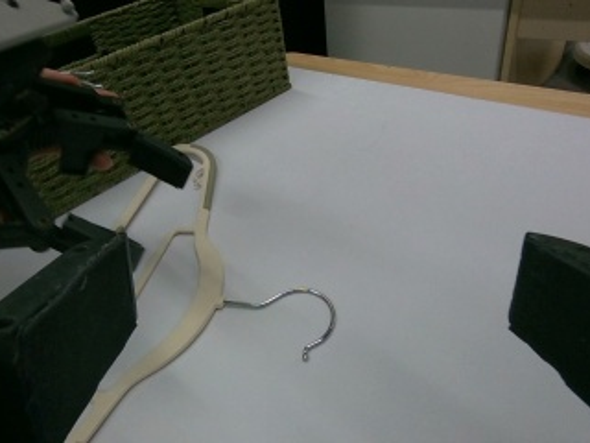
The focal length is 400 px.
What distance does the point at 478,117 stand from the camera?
1.331 feet

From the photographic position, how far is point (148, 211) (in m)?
0.38

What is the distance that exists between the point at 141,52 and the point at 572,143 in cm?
40.6

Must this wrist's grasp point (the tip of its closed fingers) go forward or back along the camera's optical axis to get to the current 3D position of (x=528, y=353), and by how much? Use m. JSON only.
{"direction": "forward", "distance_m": 0.100}

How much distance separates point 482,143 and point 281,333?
25.8 centimetres

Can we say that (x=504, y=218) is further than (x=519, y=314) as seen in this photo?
Yes

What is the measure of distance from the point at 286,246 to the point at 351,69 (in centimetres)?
39.5

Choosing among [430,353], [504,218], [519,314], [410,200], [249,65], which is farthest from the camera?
[249,65]

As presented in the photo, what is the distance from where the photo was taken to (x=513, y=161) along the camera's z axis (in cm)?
34.0

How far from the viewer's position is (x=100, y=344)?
76 millimetres

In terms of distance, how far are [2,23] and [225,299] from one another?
0.628 ft

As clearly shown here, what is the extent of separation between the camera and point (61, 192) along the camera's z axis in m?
0.39

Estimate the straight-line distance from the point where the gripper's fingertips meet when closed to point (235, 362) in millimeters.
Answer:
152

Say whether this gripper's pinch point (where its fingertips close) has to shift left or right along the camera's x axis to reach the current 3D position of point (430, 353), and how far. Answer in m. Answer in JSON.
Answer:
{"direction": "right", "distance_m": 0.068}

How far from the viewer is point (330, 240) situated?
304mm

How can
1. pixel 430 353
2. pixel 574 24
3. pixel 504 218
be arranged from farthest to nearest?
1. pixel 574 24
2. pixel 504 218
3. pixel 430 353

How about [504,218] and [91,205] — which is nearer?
[504,218]

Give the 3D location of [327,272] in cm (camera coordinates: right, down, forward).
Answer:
(2.2, 3.5, 27.9)

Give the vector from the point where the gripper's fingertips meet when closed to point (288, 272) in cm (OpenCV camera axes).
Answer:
(-1.1, 3.0, 17.3)

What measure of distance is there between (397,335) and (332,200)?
0.14 meters

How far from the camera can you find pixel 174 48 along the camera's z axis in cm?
41.3

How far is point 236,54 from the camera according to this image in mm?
466

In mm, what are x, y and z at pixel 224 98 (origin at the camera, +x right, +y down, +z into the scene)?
(-85, -147, 476)

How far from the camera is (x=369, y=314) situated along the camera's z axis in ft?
0.81

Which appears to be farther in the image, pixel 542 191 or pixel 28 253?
pixel 28 253

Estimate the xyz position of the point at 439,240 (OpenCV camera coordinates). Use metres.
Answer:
(0.102, 0.014, 0.284)

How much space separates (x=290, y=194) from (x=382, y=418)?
205mm
